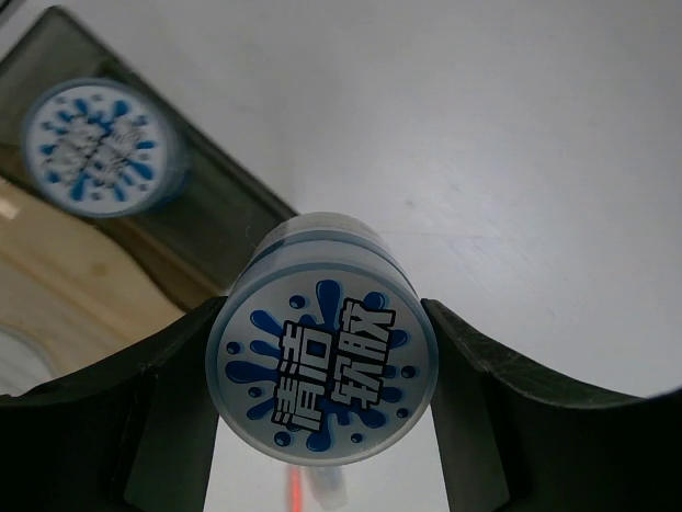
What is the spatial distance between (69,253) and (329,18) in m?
0.228

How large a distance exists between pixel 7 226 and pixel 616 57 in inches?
17.02

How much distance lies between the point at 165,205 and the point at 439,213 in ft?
0.623

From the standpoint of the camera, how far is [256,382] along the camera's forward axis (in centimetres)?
11.2

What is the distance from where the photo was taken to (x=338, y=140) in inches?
11.51

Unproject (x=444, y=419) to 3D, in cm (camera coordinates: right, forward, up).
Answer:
(2.8, 11.3, -4.3)

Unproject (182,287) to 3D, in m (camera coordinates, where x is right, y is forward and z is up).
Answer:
(-0.108, 0.294, -0.022)

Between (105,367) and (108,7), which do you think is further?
(108,7)

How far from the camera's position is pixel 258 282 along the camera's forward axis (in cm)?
10.6

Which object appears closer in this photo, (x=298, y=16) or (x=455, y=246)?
(x=298, y=16)

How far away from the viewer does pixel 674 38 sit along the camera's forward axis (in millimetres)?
312

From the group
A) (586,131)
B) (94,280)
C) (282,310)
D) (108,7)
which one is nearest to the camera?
(282,310)

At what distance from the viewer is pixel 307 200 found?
29.8 cm

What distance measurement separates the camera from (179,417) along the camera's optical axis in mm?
96

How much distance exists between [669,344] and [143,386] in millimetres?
440

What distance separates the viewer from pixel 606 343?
0.359 metres

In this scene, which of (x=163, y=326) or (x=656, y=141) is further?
(x=656, y=141)

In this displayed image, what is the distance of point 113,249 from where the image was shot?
0.283 m

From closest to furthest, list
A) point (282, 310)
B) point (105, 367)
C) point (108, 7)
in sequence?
1. point (105, 367)
2. point (282, 310)
3. point (108, 7)

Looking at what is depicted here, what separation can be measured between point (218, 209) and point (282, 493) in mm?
233

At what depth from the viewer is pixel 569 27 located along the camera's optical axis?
0.982 ft

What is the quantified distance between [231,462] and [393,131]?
0.277 metres

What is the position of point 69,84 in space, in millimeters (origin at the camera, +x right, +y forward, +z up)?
(-124, 197, 78)
